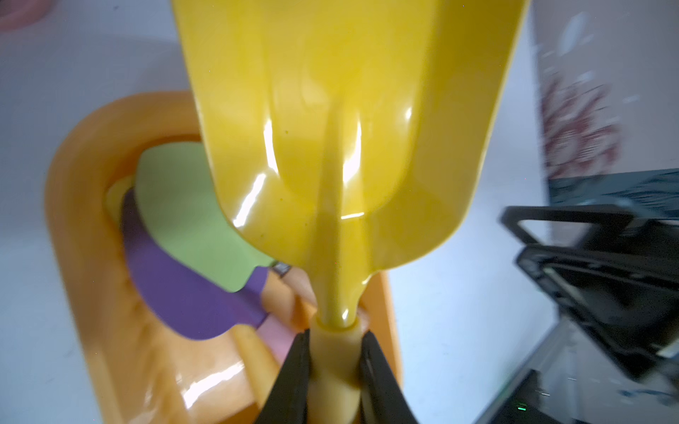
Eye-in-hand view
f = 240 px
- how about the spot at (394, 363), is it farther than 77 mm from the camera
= yes
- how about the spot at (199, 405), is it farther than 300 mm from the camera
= no
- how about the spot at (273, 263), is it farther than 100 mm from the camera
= yes
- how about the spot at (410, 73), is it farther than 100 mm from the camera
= no
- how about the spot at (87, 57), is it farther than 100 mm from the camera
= yes
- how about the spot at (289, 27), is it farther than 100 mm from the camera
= no
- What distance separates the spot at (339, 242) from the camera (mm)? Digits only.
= 88
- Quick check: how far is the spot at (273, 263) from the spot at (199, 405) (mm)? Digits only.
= 106
